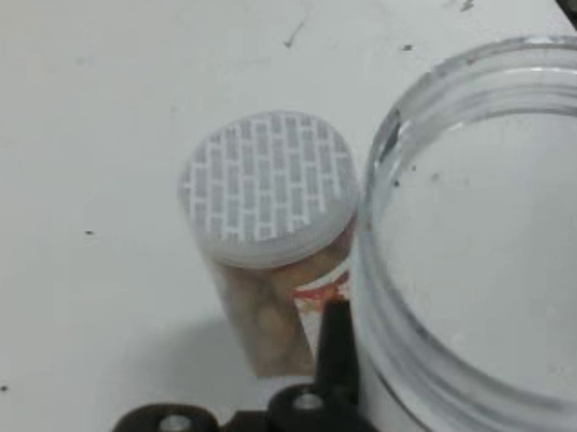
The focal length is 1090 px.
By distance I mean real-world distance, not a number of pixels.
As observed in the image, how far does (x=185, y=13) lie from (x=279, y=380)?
30.6cm

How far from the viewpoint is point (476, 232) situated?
186 millimetres

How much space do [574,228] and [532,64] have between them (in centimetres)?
2.9

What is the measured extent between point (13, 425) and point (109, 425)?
0.148 feet

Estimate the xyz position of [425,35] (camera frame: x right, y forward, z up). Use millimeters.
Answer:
(77, 614, 102)

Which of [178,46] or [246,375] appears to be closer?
[246,375]

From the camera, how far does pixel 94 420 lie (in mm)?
484

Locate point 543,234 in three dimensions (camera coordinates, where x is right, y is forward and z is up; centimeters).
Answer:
(4.4, 18.5, -0.3)

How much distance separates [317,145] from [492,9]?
259 millimetres

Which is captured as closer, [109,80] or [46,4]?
[109,80]

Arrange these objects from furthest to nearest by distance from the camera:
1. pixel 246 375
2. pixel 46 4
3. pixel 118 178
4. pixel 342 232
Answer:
pixel 46 4 > pixel 118 178 > pixel 246 375 > pixel 342 232

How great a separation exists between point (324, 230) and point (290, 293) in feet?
0.10

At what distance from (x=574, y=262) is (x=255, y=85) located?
1.457ft

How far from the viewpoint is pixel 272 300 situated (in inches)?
15.83

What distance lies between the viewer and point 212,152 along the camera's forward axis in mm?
406

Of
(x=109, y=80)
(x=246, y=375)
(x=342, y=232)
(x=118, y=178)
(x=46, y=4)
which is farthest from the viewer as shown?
(x=46, y=4)

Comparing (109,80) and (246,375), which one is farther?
(109,80)

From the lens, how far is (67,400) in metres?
0.49

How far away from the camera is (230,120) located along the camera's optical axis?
23.62 inches

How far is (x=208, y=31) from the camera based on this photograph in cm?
65.8

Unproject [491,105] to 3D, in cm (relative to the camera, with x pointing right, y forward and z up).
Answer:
(3.4, 18.2, 1.9)

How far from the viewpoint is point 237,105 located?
0.61 m

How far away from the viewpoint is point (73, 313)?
20.84 inches
